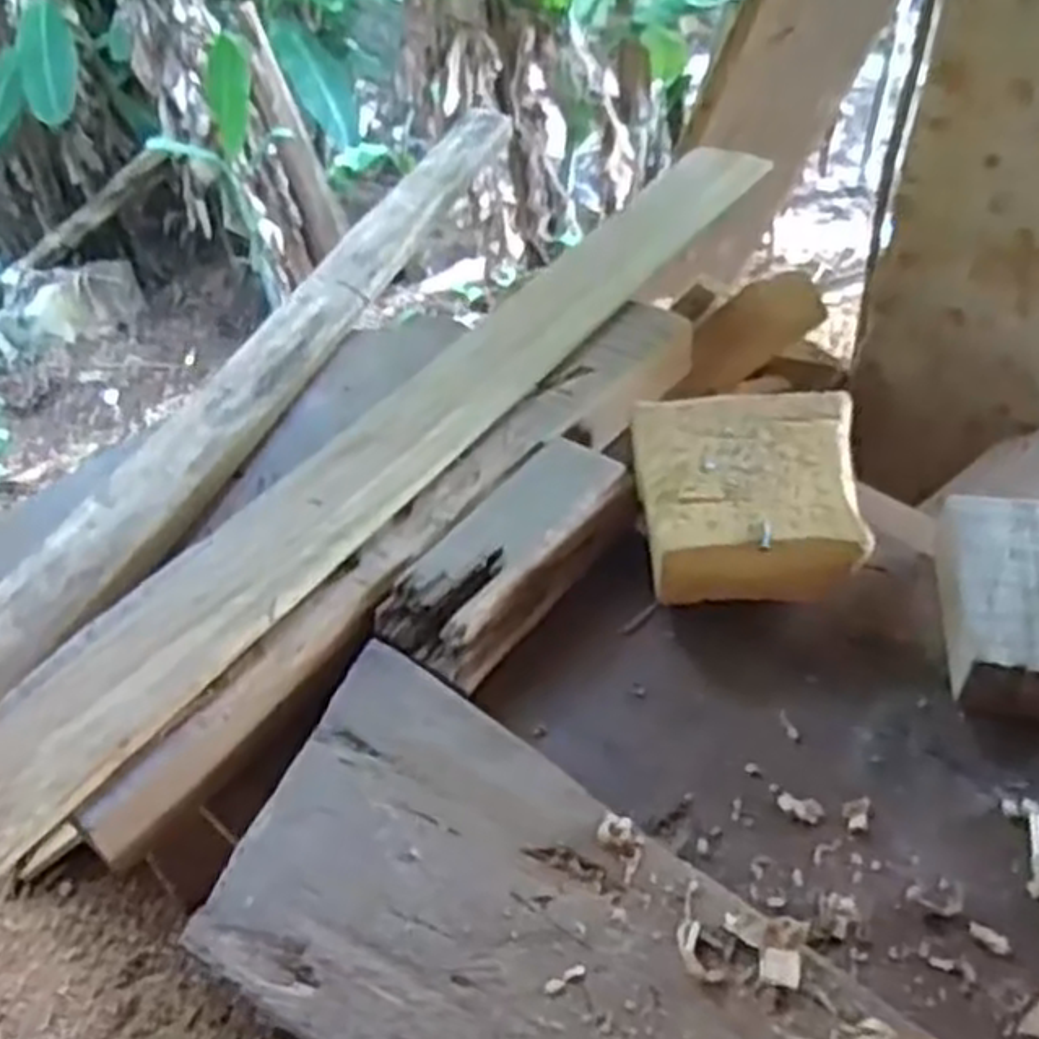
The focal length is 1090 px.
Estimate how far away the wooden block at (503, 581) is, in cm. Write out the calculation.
Edge pixels: (606, 454), (413, 660)
Actual size ≈ 14.6 cm
Size in pixels = √((606 − 413)² + (660 − 454)²) = 282 px
Depth = focal length × actual size / size in pixels = 1090 × 14.6 / 282 = 56.4 cm
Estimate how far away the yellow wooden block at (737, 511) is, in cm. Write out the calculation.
Edge pixels: (637, 494), (857, 494)
Actual size ≈ 11.5 cm
Size in pixels = 857 − 637 = 220 px
Depth = focal length × actual size / size in pixels = 1090 × 11.5 / 220 = 57.0 cm
